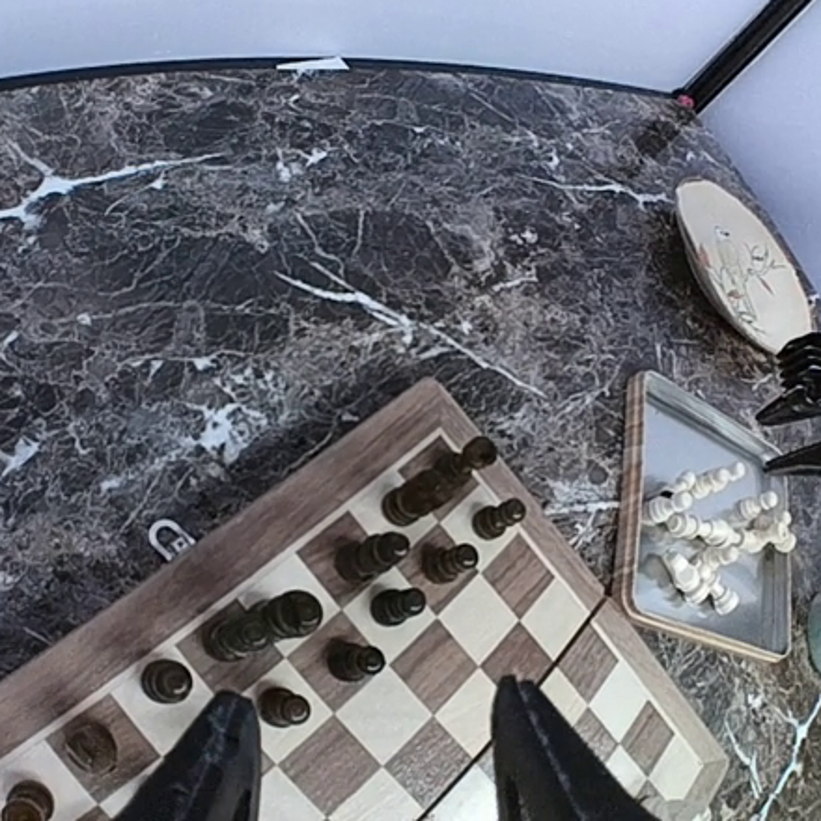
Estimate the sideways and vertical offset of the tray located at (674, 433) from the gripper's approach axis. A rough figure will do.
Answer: 21 cm to the right / 11 cm down
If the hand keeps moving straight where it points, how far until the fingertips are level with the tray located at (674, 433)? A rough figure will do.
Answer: 29 cm
